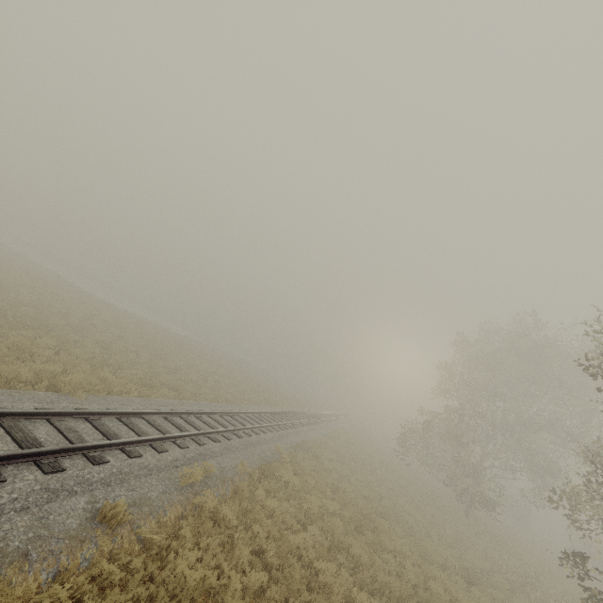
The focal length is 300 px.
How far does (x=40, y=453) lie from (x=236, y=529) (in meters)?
4.95

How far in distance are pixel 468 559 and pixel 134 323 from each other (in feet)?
112

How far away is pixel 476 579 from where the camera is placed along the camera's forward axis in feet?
40.8

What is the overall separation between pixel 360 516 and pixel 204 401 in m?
9.81

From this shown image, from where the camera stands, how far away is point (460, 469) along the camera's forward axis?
76.9 feet

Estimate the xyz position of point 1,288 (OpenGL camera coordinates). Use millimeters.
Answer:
(-18693, 792, -18781)

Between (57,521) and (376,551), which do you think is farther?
(376,551)

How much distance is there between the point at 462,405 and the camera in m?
23.0

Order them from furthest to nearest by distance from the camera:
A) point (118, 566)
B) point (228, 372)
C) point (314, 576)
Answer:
point (228, 372) > point (314, 576) > point (118, 566)

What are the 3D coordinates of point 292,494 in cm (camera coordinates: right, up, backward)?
(-35, -746, -1167)

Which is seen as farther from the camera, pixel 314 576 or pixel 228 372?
pixel 228 372

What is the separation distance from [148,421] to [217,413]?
17.0 feet

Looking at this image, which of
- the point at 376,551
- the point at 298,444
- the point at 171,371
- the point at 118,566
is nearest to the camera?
the point at 118,566

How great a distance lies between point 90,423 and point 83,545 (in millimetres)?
3954

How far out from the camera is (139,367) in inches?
659

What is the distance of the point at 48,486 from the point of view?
18.4ft

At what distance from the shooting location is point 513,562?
60.1ft

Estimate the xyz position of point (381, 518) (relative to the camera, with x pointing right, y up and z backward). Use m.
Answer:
(3.68, -10.03, -13.93)

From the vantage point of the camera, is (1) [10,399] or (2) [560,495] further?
(2) [560,495]

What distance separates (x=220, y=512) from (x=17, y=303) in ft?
57.6
